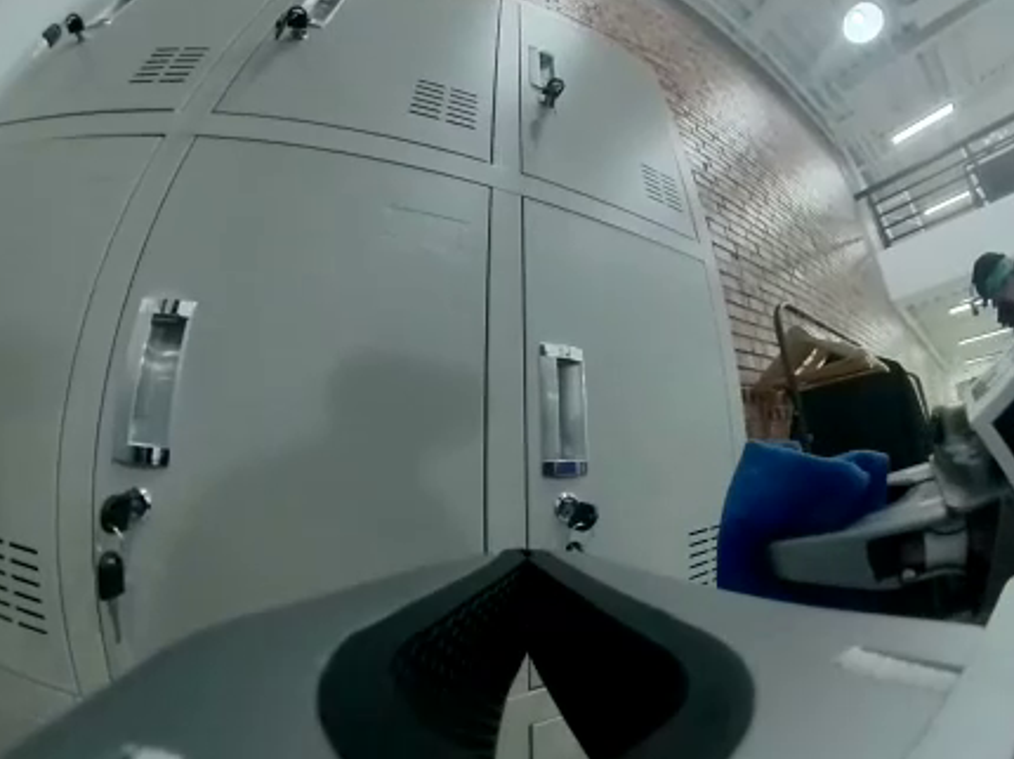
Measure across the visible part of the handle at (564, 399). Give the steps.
Real size ~ 10.8 cm
Edges: (564, 345), (564, 477)
Apparent size = 477 - 345 = 132 px
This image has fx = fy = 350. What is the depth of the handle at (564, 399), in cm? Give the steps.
Distance = focal length * real size / apparent size = 350 * 10.8 / 132 = 28.6 cm
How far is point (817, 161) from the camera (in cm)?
291.3
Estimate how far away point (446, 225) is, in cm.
27.3
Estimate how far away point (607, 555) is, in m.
0.272
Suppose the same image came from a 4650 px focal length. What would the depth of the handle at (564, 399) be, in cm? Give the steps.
Distance = focal length * real size / apparent size = 4650 * 10.8 / 132 = 380.5 cm
